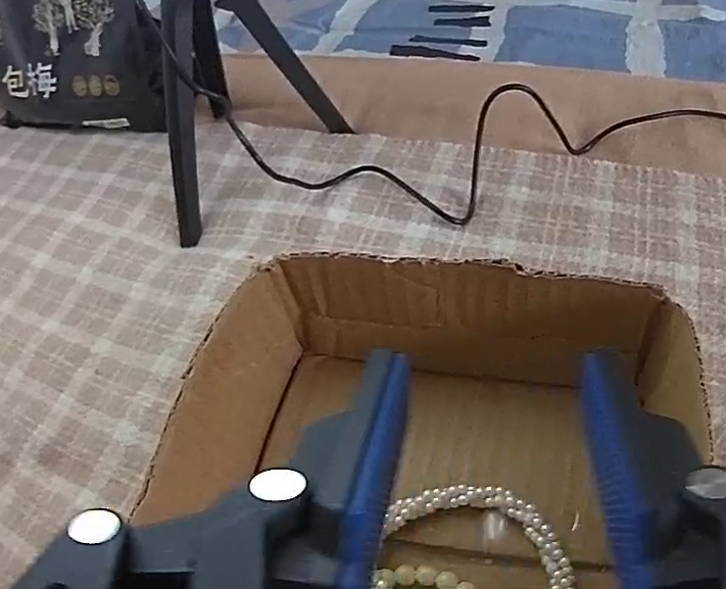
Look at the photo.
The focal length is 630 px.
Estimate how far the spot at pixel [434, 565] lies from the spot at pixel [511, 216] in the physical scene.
7.5 inches.
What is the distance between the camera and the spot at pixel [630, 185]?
12.8 inches.
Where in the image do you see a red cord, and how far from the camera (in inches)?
Not in frame.
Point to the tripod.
[182, 99]
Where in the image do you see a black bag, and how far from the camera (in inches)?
[54, 48], 17.0 inches
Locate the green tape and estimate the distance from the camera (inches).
Green tape not found.
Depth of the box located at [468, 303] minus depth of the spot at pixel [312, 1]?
-13.9 inches.
